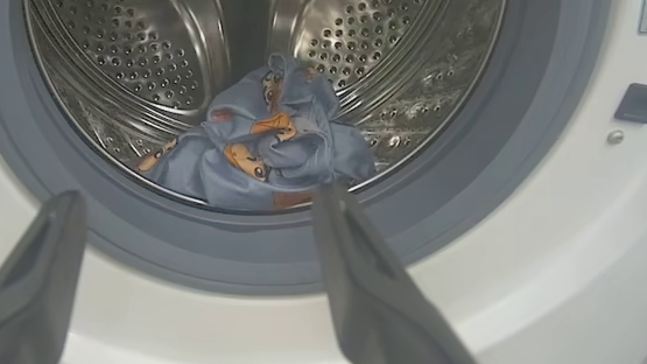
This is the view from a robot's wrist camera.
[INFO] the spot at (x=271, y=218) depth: 40 cm
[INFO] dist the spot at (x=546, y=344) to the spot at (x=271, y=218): 19 cm
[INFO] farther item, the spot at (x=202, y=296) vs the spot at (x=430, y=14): the spot at (x=430, y=14)
